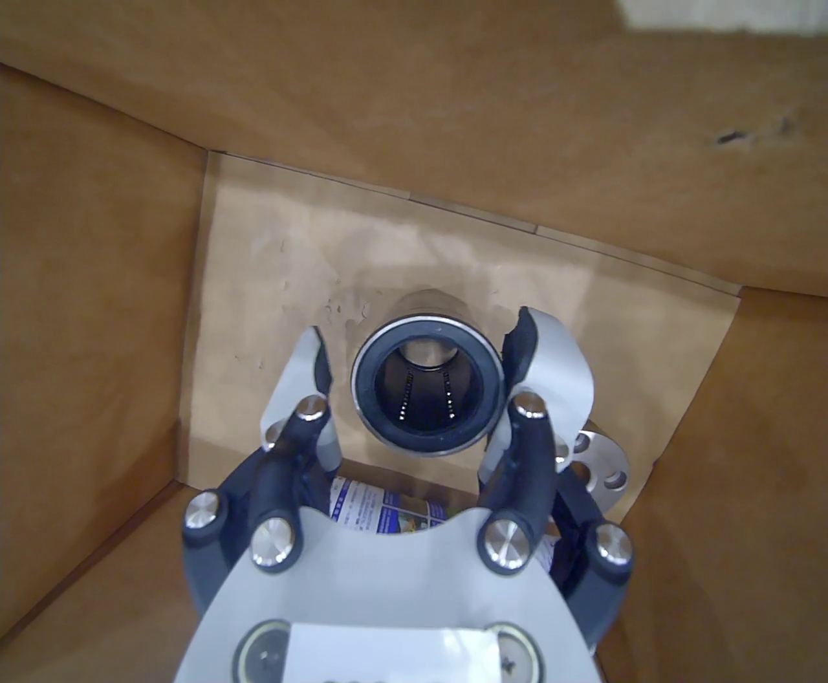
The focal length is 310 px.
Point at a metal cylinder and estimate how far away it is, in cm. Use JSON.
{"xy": [428, 387], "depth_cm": 12.8}
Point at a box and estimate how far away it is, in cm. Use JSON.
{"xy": [452, 129], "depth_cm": 6.7}
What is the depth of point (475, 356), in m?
0.10
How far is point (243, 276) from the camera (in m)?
0.17
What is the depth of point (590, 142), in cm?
5.6
